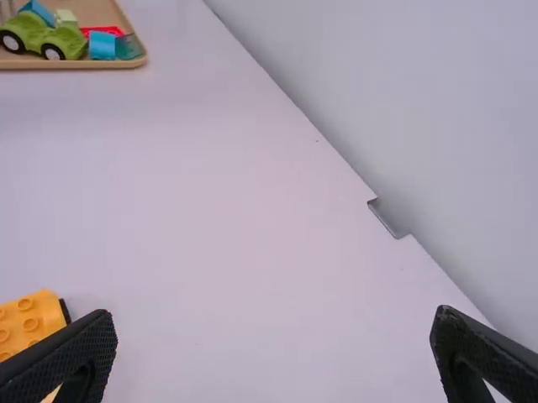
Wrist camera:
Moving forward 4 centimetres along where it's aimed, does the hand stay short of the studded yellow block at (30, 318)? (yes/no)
Yes.

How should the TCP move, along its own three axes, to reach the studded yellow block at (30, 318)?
Left 16.3 centimetres; down 9.3 centimetres; forward 9.4 centimetres.

